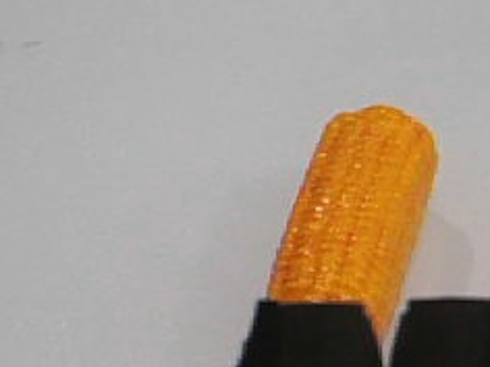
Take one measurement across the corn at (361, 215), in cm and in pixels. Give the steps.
Physical size ≈ 4.4 cm
Opposite edges: (299, 194), (421, 235)
Apparent size = √((421 - 299)² + (235 - 194)²) = 129 px
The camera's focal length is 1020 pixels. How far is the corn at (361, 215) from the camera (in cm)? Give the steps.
Distance from the camera = focal length · physical size / apparent size = 1020 · 4.4 / 129 = 34.8 cm
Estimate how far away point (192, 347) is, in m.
0.35
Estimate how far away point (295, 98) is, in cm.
48.0
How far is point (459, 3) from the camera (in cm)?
55.1
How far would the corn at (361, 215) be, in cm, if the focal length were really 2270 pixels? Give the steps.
Distance from the camera = focal length · physical size / apparent size = 2270 · 4.4 / 129 = 77.4 cm
